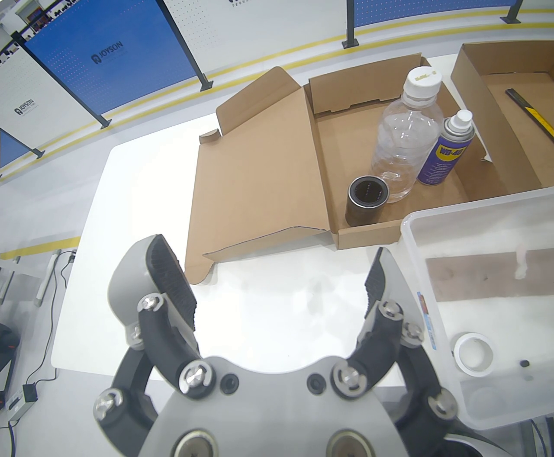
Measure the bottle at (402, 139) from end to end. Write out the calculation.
Physical span ~ 12.5 cm
Endpoints: (382, 179), (438, 72)
Apparent span = sqrt((438 - 382)**2 + (179 - 72)**2) = 121 px
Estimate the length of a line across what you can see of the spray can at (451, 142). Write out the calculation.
Physical span ~ 11.1 cm
Endpoints: (431, 185), (467, 110)
Apparent span = sqrt((467 - 431)**2 + (185 - 110)**2) = 83 px
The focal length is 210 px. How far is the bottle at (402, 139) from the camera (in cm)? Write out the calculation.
Depth = focal length * physical span / apparent span = 210 * 12.5 / 121 = 21.7 cm
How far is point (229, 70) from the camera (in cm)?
211.7
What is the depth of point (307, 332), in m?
0.292
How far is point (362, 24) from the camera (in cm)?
171.9
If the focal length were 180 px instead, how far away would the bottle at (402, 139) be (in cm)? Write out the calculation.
Depth = focal length * physical span / apparent span = 180 * 12.5 / 121 = 18.6 cm
